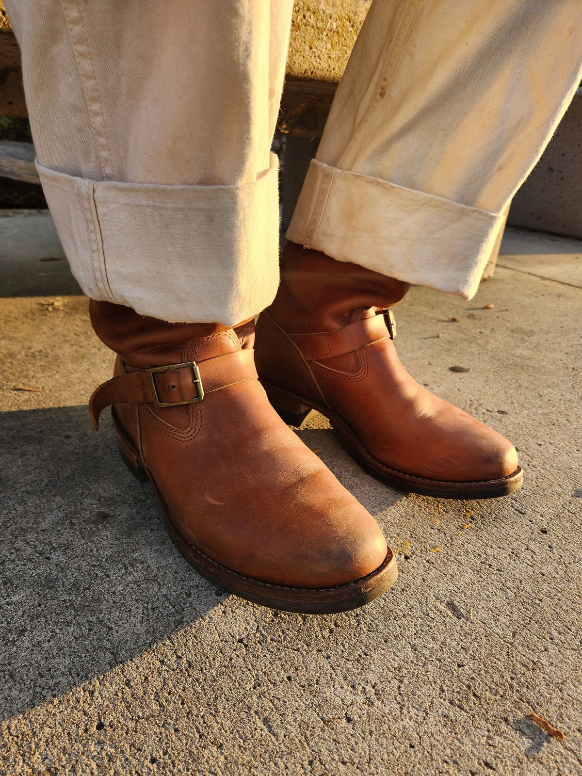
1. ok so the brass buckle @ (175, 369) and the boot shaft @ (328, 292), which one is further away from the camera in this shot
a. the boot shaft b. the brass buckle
a.
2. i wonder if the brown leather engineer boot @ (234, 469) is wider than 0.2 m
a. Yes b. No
b.
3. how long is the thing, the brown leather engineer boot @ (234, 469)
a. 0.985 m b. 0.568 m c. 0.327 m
c.
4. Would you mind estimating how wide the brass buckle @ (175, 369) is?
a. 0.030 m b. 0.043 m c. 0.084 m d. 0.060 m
b.
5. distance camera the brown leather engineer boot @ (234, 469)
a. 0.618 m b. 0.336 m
a.
